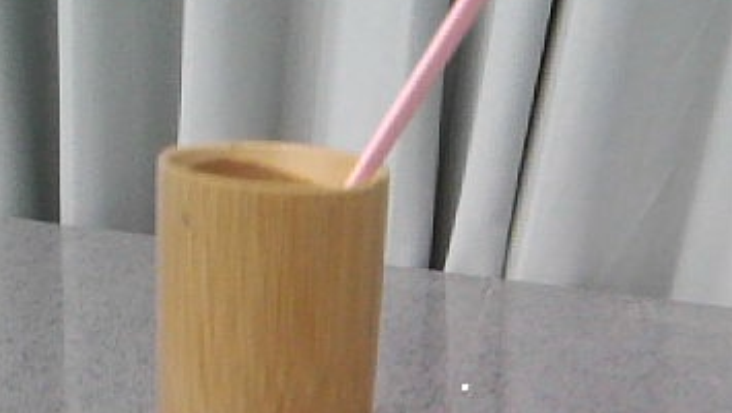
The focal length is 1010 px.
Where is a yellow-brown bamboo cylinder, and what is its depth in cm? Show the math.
Position in the image: (269, 248)
Endpoints: (159, 342), (376, 342)
Size in pixels = 376 - 159 = 217 px
Real size ≈ 7.5 cm
Distance from the camera = focal length · real size / size in pixels = 1010 · 7.5 / 217 = 34.9 cm
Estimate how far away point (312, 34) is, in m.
0.700
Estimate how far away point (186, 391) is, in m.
0.349
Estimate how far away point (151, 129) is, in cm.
74.5
